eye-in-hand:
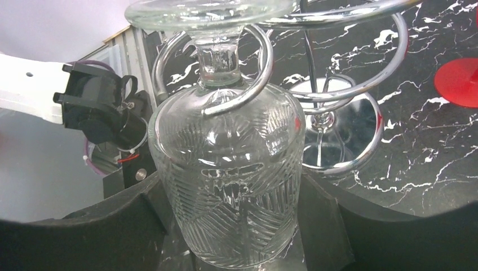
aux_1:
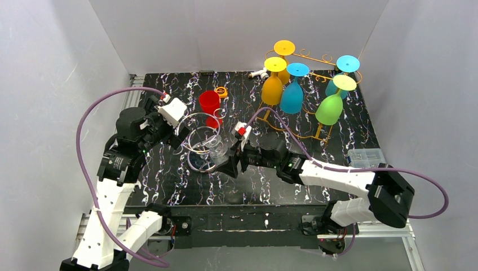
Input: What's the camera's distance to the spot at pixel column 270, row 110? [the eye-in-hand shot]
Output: 9.9 cm
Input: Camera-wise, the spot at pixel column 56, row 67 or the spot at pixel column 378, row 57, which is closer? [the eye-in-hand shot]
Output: the spot at pixel column 56, row 67
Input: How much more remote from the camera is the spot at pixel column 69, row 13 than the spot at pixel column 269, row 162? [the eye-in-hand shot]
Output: 42.4 cm
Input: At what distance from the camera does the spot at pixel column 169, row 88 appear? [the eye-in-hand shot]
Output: 46.3 cm
